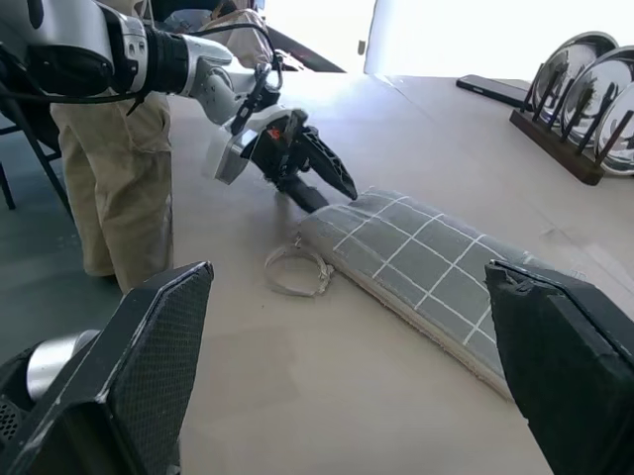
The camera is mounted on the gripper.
**Question:** What's the depth to the spot at (291,199)? Answer in cm.
**Answer:** 41.0 cm

**Question:** How far is it from the spot at (252,377) over to the spot at (291,199)? Answer in cm.
**Answer:** 20.4 cm

**Question:** Of the two, the spot at (310,209) and the spot at (252,377), which one is farther back?
**Answer:** the spot at (310,209)

**Question:** What's the z-distance of the spot at (270,323) from the camera? Answer in cm.
**Answer:** 29.3 cm

